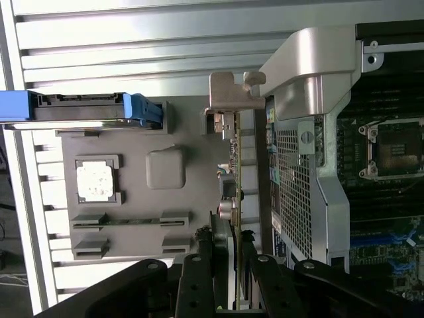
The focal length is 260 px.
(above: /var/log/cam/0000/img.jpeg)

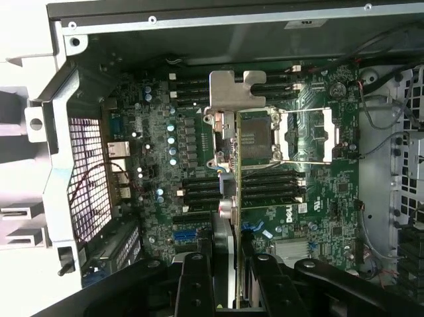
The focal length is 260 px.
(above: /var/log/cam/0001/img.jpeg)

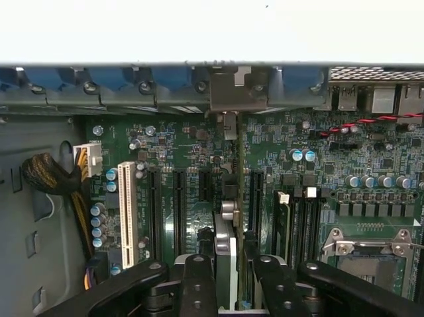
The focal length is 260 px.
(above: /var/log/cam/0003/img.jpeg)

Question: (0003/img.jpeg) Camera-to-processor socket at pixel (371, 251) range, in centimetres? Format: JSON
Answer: {"value_cm": 21.3}

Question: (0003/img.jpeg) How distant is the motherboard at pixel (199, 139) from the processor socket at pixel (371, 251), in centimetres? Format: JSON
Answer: {"value_cm": 16.9}

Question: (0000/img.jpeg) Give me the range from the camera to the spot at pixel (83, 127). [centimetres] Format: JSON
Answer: {"value_cm": 19.0}

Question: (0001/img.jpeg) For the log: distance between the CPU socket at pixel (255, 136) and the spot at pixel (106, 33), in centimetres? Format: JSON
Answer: {"value_cm": 20.4}

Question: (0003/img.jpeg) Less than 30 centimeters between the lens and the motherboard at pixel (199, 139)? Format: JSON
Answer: {"value": true}

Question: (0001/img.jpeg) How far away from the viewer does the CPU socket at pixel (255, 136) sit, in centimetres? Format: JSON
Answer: {"value_cm": 32.0}

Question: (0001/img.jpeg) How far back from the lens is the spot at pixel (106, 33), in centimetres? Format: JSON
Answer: {"value_cm": 16.4}

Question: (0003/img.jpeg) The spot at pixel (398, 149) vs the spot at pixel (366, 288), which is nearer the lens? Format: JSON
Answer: {"value": "spot at pixel (366, 288)"}

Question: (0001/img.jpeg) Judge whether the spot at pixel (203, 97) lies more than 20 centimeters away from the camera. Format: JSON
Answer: {"value": true}

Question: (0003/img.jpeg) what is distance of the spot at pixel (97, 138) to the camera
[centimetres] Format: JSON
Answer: {"value_cm": 20.6}

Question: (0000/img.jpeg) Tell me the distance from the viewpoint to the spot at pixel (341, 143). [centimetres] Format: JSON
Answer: {"value_cm": 32.4}

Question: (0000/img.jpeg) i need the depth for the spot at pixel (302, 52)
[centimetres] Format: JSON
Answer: {"value_cm": 17.3}

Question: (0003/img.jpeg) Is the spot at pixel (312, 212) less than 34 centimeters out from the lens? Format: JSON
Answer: {"value": true}

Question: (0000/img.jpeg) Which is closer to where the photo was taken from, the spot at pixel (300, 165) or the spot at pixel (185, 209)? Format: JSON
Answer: {"value": "spot at pixel (300, 165)"}

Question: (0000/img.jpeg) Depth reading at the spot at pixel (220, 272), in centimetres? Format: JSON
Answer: {"value_cm": 13.2}

